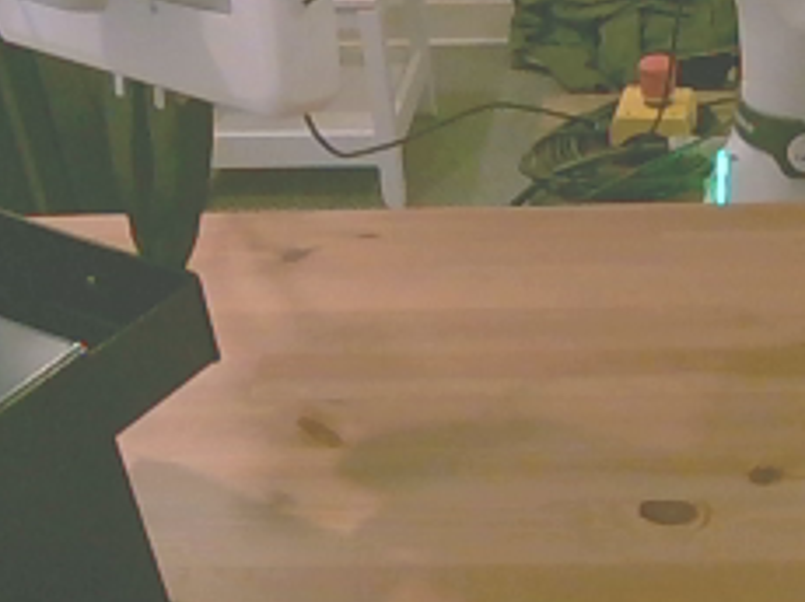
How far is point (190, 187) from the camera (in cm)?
63.1
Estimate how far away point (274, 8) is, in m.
0.537
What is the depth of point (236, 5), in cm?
54.8
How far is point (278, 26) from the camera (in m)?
0.539
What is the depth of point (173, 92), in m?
0.596
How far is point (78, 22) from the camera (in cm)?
60.6
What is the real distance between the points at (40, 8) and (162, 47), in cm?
8.2
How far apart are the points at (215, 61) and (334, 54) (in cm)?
4.9
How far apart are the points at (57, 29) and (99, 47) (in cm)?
2.9
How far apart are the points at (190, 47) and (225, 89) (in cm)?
2.4
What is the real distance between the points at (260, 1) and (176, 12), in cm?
5.2
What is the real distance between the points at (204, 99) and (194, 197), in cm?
5.1
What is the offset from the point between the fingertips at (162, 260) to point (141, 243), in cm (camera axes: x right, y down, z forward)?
-0.6, -0.8, -1.2
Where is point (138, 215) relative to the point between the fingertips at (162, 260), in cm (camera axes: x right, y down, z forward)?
-0.6, -2.0, -1.7
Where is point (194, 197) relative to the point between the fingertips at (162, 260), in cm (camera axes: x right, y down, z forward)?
1.9, -2.9, -1.4
